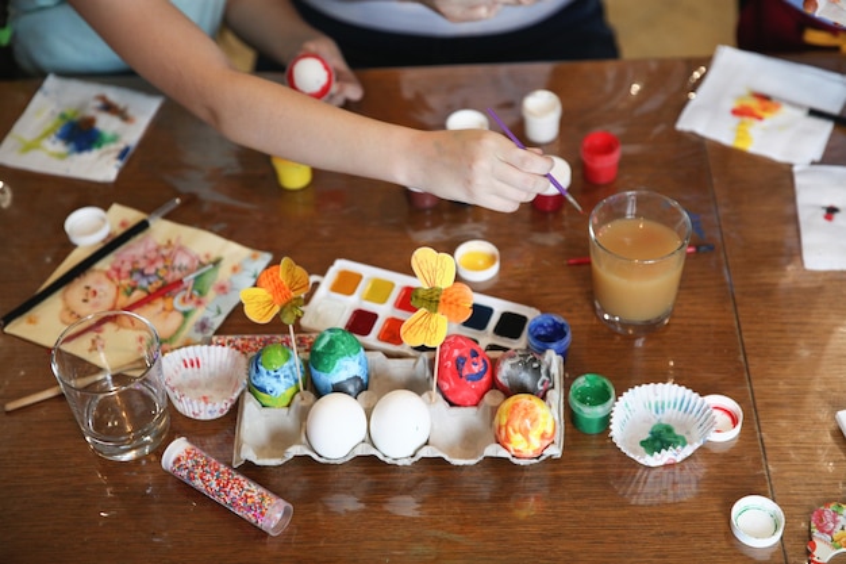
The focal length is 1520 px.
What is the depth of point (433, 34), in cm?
151.6
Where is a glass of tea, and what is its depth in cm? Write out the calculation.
Position in the image: (637, 259)
Opposite edges: (630, 334), (643, 191)
Apparent size = sqrt((643 - 630)^2 + (334 - 191)^2) = 144 px
Actual size: about 11.1 cm
Depth = focal length * actual size / apparent size = 1520 * 11.1 / 144 = 117.2 cm
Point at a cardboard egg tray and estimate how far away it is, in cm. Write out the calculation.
Position in the image: (389, 376)
Opposite edges: (235, 430), (562, 411)
Apparent size = sqrt((562 - 235)^2 + (430 - 411)^2) = 328 px
Actual size: about 24.0 cm
Depth = focal length * actual size / apparent size = 1520 * 24.0 / 328 = 111.2 cm
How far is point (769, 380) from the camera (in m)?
1.130
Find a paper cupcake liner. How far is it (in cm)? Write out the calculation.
Position in the image: (660, 424)
Opposite edges: (611, 426), (714, 419)
Apparent size = sqrt((714 - 611)^2 + (426 - 419)^2) = 103 px
Actual size: about 7.5 cm
Depth = focal length * actual size / apparent size = 1520 * 7.5 / 103 = 110.7 cm
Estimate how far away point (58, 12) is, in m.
1.460
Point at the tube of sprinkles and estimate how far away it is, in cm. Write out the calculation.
Position in the image: (227, 487)
Opposite edges: (165, 449), (287, 524)
Apparent size = sqrt((287 - 165)^2 + (524 - 449)^2) = 143 px
Actual size: about 10.1 cm
Depth = focal length * actual size / apparent size = 1520 * 10.1 / 143 = 107.4 cm
